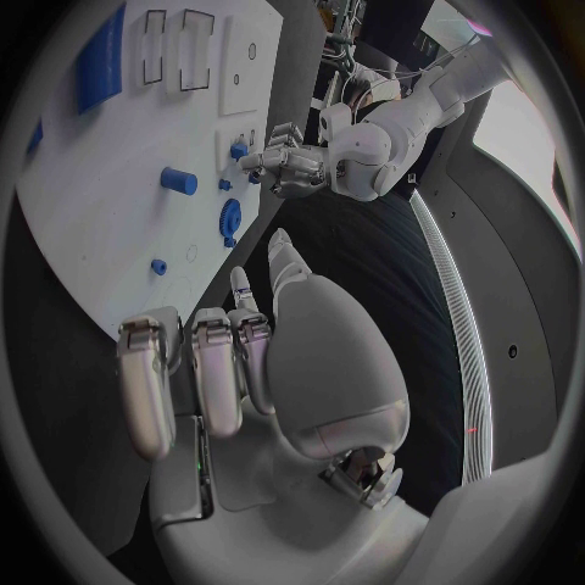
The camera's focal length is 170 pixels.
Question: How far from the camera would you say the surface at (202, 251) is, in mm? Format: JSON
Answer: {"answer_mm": 235}

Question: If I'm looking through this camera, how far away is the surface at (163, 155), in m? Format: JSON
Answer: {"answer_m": 0.10}

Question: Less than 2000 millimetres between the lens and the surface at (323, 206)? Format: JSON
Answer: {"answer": true}

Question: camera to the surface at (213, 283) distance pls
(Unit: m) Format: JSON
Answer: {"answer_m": 0.31}

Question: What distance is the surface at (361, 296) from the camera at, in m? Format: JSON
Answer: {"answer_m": 0.90}

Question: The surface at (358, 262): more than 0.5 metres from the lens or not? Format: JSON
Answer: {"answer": true}

